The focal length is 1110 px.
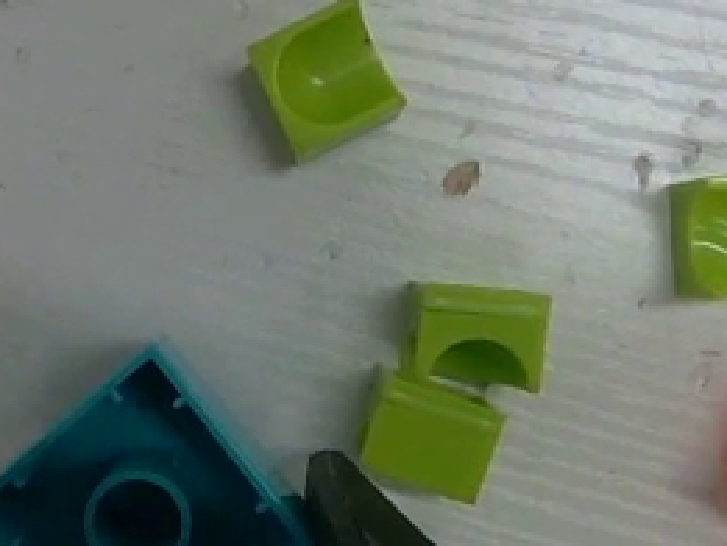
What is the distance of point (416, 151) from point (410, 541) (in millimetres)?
66

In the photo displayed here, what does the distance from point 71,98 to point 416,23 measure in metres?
0.05

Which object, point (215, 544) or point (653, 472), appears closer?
point (215, 544)

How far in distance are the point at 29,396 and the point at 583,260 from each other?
81 mm

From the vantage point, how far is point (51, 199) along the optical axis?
154mm

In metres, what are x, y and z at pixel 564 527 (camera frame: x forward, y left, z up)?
(0.160, -0.028, -0.036)

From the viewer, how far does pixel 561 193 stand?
15.9cm

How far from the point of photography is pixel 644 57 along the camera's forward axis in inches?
6.28

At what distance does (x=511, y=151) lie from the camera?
6.24 inches

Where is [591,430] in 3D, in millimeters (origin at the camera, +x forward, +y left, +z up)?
(160, -31, -22)

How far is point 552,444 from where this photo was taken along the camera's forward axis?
6.28 inches

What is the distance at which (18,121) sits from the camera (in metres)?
0.15

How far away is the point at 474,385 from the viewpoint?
153mm

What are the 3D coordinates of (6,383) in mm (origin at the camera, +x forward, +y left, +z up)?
(154, 52, -16)

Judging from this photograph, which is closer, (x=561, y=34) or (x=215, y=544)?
(x=215, y=544)

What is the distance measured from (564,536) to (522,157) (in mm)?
53

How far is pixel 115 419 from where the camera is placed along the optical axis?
0.442 feet

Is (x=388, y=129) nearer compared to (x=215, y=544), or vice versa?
(x=215, y=544)

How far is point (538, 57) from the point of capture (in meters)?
0.16
